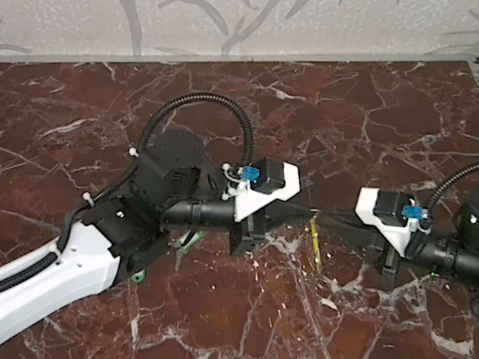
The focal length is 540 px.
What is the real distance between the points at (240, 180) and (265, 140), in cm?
51.8
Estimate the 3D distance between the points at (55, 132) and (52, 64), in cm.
20.1
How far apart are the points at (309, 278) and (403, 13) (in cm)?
62.8
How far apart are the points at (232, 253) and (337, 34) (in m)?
0.73
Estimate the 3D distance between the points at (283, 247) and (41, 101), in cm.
58.6
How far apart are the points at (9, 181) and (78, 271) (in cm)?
56.6
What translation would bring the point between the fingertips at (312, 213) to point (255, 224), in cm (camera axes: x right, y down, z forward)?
-7.6, 0.2, -5.5
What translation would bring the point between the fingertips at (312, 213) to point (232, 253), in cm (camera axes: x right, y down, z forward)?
-10.0, 4.3, -2.3
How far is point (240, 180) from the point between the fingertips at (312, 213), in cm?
13.7
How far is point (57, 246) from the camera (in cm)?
52.4
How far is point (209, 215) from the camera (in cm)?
63.3
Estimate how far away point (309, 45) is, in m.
1.26
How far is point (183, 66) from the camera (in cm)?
123.2
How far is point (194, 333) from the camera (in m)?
0.86
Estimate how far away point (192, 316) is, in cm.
87.8
